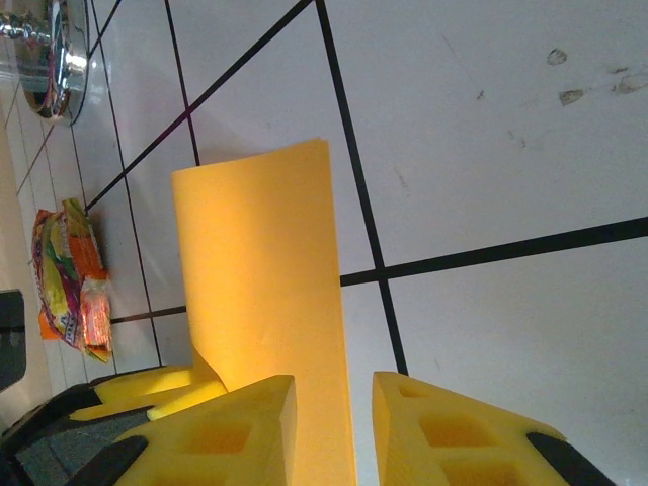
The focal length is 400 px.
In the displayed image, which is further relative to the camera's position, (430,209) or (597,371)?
(430,209)

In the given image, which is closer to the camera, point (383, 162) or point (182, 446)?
point (182, 446)

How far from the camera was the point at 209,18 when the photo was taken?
18.4cm

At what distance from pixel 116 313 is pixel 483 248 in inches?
11.89

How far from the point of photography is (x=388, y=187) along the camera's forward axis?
0.126 metres

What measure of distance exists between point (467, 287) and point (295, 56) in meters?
0.103

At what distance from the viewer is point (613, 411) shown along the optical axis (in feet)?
0.296

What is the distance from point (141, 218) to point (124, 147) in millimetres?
52

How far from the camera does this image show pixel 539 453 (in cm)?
5.7

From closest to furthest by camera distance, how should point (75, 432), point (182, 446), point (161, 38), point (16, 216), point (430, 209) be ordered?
1. point (182, 446)
2. point (430, 209)
3. point (75, 432)
4. point (161, 38)
5. point (16, 216)

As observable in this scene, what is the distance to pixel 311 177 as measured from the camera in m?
0.149

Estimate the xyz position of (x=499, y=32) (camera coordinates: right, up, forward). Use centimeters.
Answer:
(4.4, 5.3, 9.8)

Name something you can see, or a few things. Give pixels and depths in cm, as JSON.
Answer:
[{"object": "paper", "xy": [263, 263], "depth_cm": 17.1}]

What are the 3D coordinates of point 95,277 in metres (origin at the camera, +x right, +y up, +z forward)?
(-0.177, -0.024, 0.308)

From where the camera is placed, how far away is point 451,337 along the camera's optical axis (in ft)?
0.383

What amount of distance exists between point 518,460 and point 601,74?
80 mm

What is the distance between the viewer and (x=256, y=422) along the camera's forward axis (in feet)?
0.224

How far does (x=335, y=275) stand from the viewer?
146 millimetres
